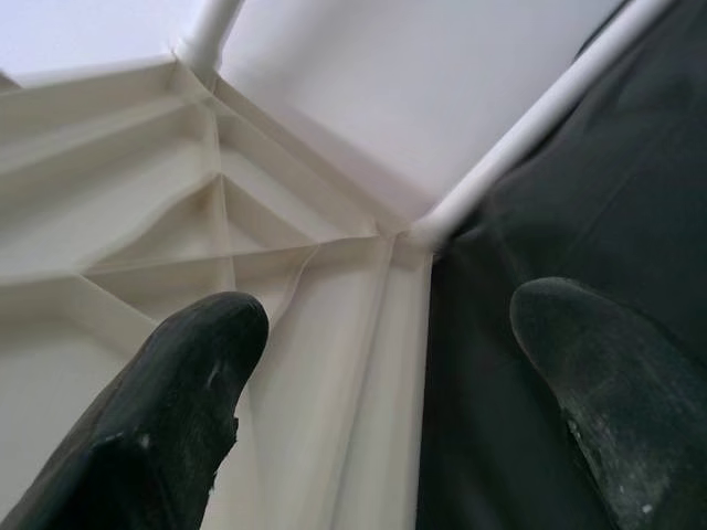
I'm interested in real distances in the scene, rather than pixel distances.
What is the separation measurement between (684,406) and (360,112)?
0.51m

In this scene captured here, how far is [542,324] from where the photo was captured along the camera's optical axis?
0.09m

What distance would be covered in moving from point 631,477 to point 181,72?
583mm

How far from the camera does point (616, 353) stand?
0.07m

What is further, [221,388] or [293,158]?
[293,158]

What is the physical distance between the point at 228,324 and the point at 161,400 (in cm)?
2.2

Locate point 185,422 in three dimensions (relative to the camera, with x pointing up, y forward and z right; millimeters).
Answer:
(-24, 65, -24)

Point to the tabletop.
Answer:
(167, 198)

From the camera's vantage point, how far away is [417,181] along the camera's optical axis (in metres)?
0.54

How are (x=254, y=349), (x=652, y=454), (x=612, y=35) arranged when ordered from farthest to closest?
(x=612, y=35)
(x=254, y=349)
(x=652, y=454)

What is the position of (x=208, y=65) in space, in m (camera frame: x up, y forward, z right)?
(0.225, 0.521, -0.168)

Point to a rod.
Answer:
(530, 123)

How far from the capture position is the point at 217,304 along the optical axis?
0.09 m

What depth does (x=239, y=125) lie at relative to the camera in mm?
537

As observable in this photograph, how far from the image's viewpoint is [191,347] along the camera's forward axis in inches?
2.78

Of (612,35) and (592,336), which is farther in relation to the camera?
(612,35)

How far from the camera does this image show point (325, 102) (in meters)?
0.53

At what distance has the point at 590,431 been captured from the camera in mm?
74

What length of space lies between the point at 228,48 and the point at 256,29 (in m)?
0.04
